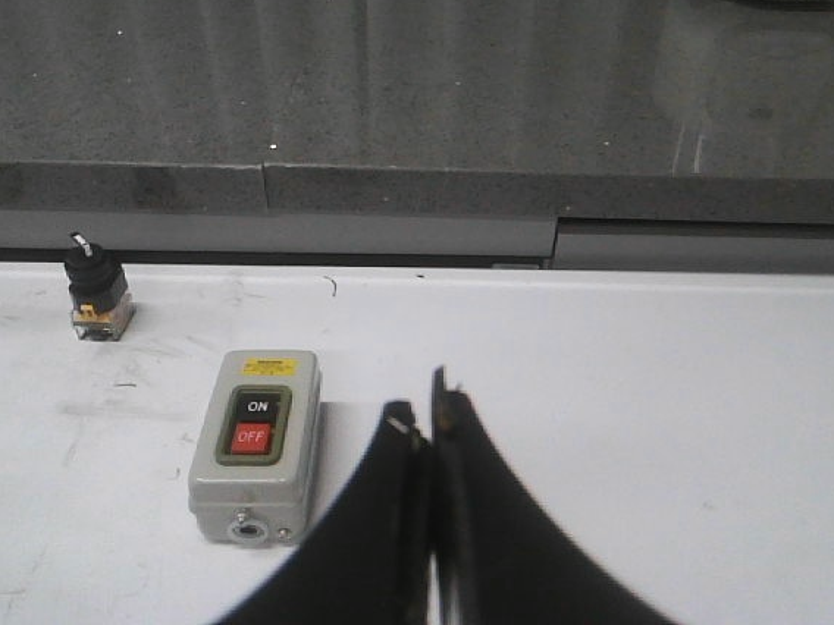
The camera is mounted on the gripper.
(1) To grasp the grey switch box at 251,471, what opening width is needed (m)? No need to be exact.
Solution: 0.06 meters
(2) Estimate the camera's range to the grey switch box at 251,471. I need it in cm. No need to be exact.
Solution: 36 centimeters
